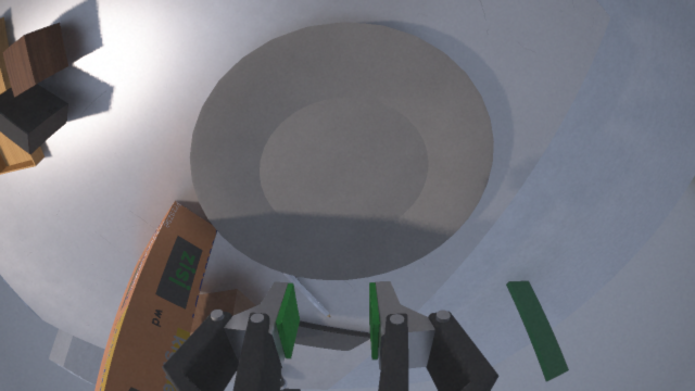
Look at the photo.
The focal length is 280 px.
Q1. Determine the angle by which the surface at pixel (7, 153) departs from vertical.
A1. 89°

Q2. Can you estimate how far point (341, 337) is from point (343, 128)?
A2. 31 centimetres

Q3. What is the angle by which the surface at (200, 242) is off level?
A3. 90°

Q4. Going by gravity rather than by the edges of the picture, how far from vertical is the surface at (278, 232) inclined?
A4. 69°

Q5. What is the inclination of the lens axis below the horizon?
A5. 50°

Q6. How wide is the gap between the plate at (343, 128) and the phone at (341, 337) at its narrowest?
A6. 12 centimetres

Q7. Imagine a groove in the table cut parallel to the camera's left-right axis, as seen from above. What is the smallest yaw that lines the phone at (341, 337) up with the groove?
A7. 32°

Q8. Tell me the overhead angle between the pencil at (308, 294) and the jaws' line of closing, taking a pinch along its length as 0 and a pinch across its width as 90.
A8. 73°

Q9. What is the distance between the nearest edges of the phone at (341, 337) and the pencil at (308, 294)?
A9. 3 centimetres

